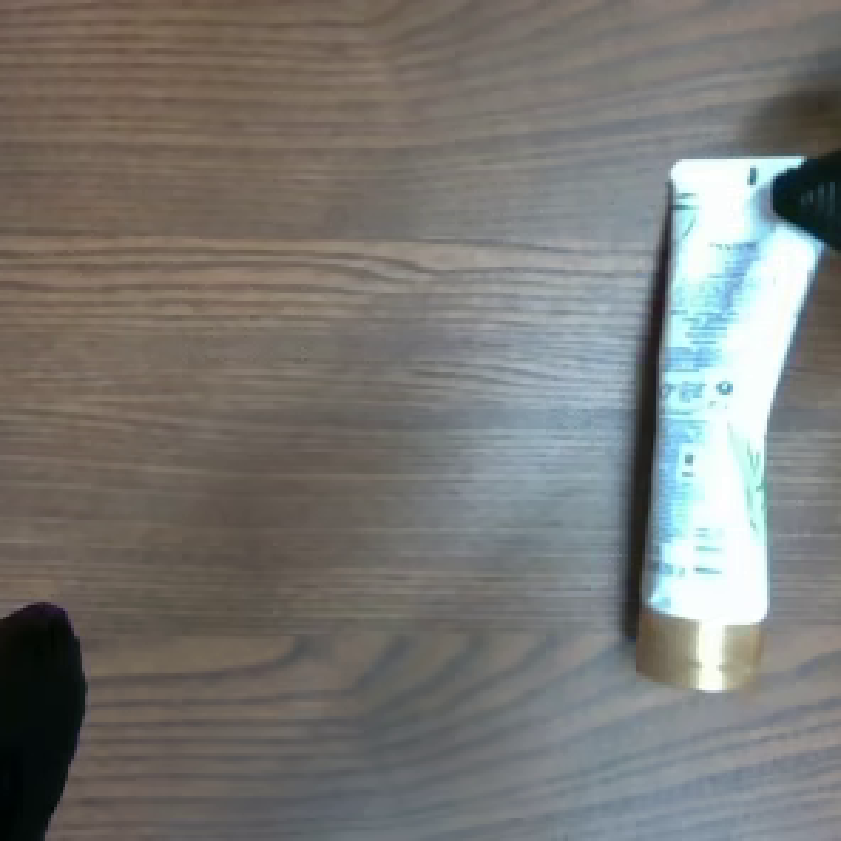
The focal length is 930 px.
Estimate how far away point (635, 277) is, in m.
0.400
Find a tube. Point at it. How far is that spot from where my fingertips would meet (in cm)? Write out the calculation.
Where the fingertips would meet: pixel (539, 658), depth ≈ 9.5 cm
Tube: pixel (745, 257), depth ≈ 36.1 cm
Forward = object depth − fingertip depth = 36.1 − 9.5 = 26.6 cm
Right of the fingertips ≈ 7.8 cm
Down from the fingertips ≈ -6.3 cm
Total distance = √(forward² + right² + down²) = √(26.6² + 7.8² + (-6.3)²) = 28.4 cm
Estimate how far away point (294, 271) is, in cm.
39.0
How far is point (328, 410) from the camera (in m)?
0.383
